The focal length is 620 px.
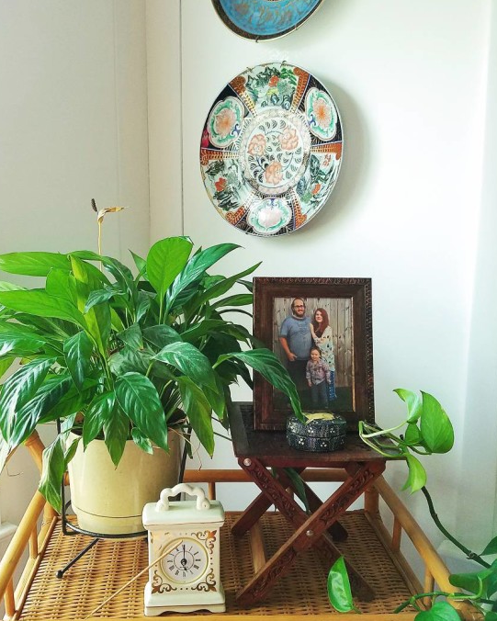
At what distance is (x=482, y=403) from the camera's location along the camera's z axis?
130 cm

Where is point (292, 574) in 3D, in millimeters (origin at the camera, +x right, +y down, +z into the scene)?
(71, 428, 993)

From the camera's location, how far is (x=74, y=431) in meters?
0.89

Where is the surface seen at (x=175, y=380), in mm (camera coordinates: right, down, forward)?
(-103, 99, 859)

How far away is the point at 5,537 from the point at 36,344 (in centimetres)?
56

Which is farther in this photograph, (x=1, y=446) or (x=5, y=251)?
(x=5, y=251)

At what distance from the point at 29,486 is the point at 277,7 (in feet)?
3.91

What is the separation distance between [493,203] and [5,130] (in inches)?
38.6

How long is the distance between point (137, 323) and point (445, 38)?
35.7 inches

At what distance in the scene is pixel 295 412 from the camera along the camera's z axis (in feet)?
2.90

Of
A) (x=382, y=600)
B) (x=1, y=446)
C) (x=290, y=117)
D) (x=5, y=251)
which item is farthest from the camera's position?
(x=290, y=117)

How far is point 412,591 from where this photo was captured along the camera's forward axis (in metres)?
0.99

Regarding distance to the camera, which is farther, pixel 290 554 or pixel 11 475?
pixel 11 475

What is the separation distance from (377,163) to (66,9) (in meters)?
0.76

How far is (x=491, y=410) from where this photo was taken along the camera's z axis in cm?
129

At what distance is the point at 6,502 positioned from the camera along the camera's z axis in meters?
1.23

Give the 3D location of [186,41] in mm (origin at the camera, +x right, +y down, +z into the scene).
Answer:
(-154, -666, 1549)

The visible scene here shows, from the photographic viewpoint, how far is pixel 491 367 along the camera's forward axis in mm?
1287

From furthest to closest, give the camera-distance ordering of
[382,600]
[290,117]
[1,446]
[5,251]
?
[290,117] > [5,251] > [382,600] > [1,446]

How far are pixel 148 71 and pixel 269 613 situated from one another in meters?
1.31

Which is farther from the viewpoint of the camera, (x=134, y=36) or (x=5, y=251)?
(x=134, y=36)

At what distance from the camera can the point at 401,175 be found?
4.48 ft

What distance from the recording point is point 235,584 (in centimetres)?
96
